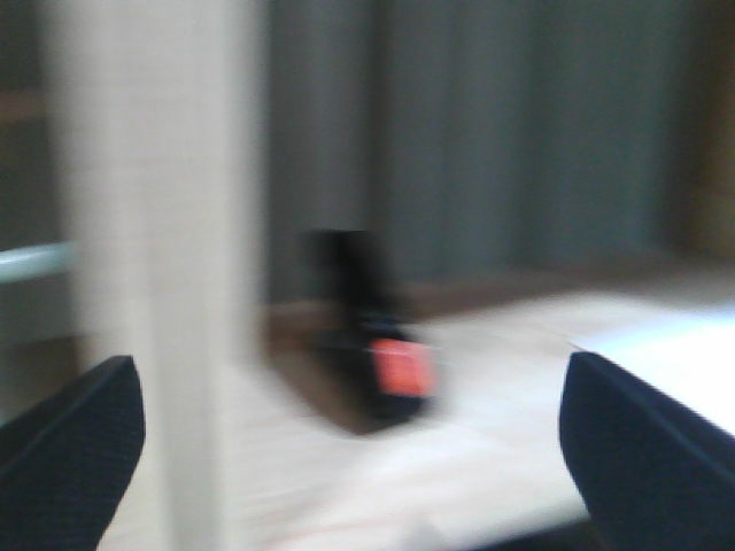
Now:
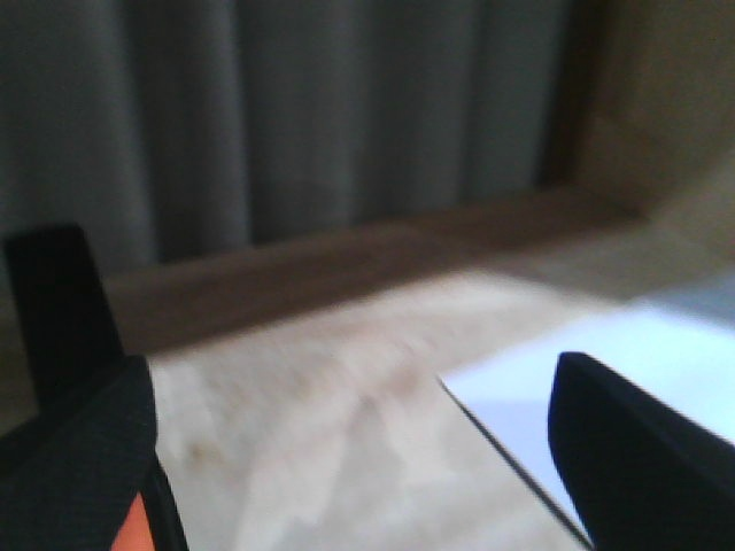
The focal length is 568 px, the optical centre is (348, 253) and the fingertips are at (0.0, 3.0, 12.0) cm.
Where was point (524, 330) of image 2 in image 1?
[633, 321]
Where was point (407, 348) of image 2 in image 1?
[542, 328]
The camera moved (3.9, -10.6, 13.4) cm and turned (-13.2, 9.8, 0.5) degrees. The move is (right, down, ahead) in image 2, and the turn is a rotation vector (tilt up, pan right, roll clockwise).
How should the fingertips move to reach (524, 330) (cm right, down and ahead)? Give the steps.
In image 1: (633, 321)
Lens distortion: small
Corrected for the turn = (633, 321) rotated by (13.2, -9.8, -0.5) degrees = (520, 187)
Parallax in y = 187 − 330 = -143 px
Pixels from centre = 187 − 253 = -66 px
Depth = (focal length × move down − pixels from centre × move ahead) ÷ parallax = (568 × (-10.6) − (-66) × 13.4) ÷ (-143) = (-6020.8 − (-884.4)) ÷ (-143) = -5136.4 ÷ (-143) = 35.9 cm
Right of the camera = (x − centre x) × depth ÷ focal length = (524 − 348) × 35.9 ÷ 568 = 11.1 cm
Down from the camera = (y − centre y) × depth ÷ focal length = (330 − 253) × 35.9 ÷ 568 = 4.9 cm
Offset = (right, down, depth) − fingertips = (11.1, 4.9, 35.9) − (0.0, 3.0, 12.0) = (11.1, 1.9, 23.9) cm
Between the fingers? no
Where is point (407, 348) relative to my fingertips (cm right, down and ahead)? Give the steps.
In image 1: (542, 328)
Lens distortion: small
Corrected for the turn = (542, 328) rotated by (13.2, -9.8, -0.5) degrees = (438, 195)
Parallax in y = 195 − 348 = -153 px
Pixels from centre = 195 − 253 = -58 px
Depth = (focal length × move down − pixels from centre × move ahead) ÷ parallax = (568 × (-10.6) − (-58) × 13.4) ÷ (-153) = (-6020.8 − (-777.2)) ÷ (-153) = -5243.6 ÷ (-153) = 34.3 cm
Right of the camera = (x − centre x) × depth ÷ focal length = (407 − 348) × 34.3 ÷ 568 = 3.6 cm
Down from the camera = (y − centre y) × depth ÷ focal length = (348 − 253) × 34.3 ÷ 568 = 5.7 cm
Offset = (right, down, depth) − fingertips = (3.6, 5.7, 34.3) − (0.0, 3.0, 12.0) = (3.6, 2.7, 22.3) cm
Between the fingers? no
